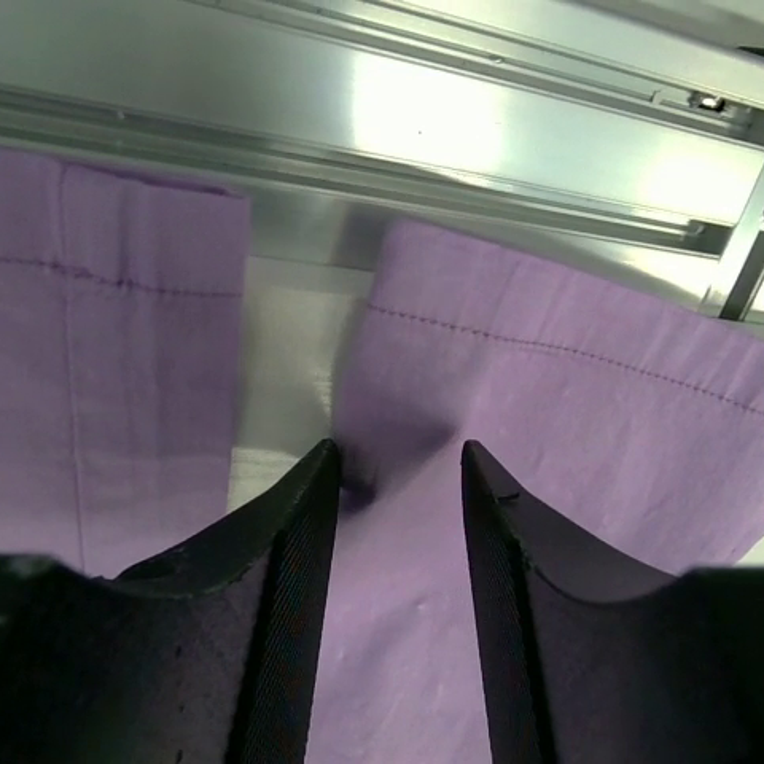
left or right the fabric at x=67, y=293: Left
fingertip plane to the fabric at x=67, y=293: 0.7 cm
